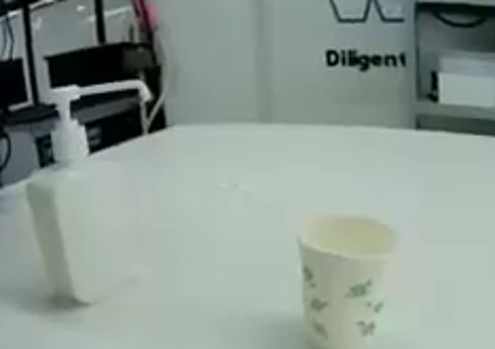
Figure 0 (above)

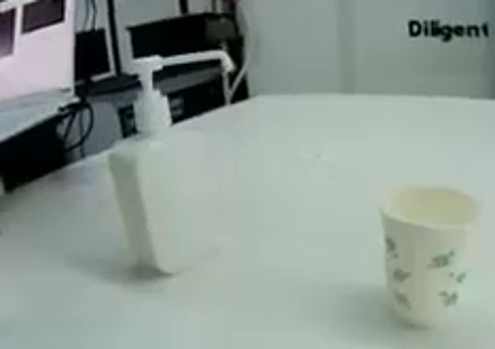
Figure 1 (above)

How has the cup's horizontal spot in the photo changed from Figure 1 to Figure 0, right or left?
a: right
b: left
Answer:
b
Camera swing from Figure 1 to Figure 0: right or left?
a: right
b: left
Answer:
a
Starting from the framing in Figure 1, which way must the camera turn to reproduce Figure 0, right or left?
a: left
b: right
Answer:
b
